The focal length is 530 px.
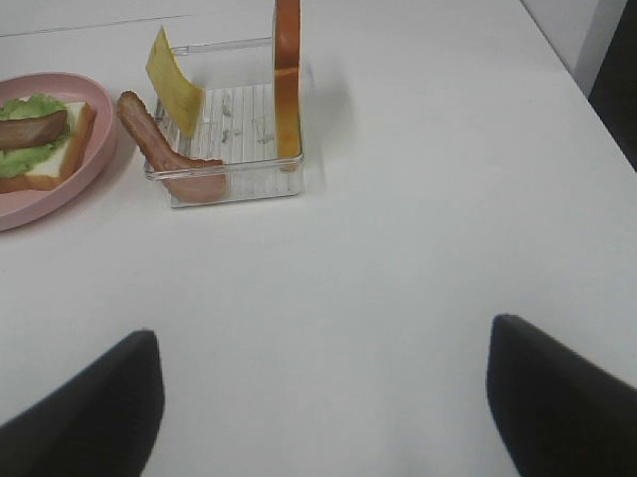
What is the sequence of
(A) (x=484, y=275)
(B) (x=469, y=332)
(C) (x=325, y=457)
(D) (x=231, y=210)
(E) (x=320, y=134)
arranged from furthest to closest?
(E) (x=320, y=134) > (D) (x=231, y=210) > (A) (x=484, y=275) > (B) (x=469, y=332) > (C) (x=325, y=457)

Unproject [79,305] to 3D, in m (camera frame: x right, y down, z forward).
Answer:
(-0.184, 0.052, 0.411)

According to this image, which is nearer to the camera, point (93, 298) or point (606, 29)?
point (93, 298)

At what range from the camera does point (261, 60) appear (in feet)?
1.844

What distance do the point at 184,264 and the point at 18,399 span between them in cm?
14.4

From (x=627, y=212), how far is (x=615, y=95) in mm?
1369

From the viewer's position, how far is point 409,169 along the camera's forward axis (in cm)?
48.0

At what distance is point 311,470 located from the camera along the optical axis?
1.062 ft

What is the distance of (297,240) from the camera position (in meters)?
0.436

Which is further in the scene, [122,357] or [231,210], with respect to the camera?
[231,210]

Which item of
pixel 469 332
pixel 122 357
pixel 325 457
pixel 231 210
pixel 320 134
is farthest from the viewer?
pixel 320 134

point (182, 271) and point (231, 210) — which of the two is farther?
point (231, 210)

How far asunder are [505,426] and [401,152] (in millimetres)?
400

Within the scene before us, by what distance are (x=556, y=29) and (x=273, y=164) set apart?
1.213 feet

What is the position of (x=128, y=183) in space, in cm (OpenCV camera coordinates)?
(-17.6, -5.1, 49.2)

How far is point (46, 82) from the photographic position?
0.562 metres

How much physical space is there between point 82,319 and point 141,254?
0.221 feet

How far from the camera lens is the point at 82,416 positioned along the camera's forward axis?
8.2cm

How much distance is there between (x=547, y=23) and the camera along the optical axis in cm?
59.5

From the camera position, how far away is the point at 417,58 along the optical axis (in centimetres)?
58.4

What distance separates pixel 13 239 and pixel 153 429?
0.414 m

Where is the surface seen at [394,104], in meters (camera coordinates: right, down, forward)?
(0.077, -0.137, 0.539)

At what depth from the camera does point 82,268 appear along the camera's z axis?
43.4 cm
